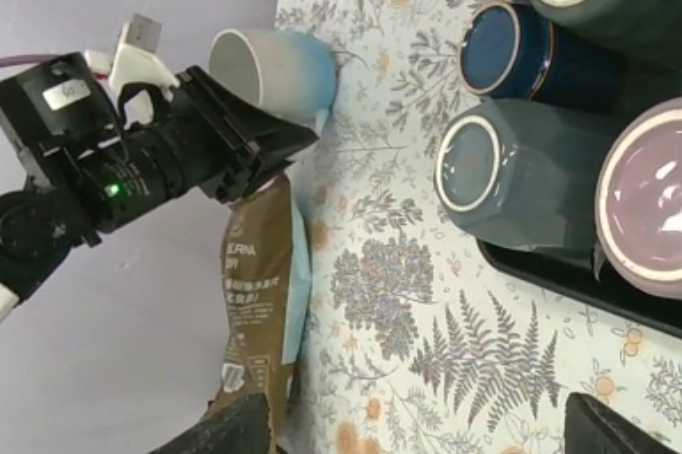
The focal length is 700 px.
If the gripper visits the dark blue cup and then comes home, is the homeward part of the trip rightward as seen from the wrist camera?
No.
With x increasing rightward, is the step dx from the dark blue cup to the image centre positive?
No.
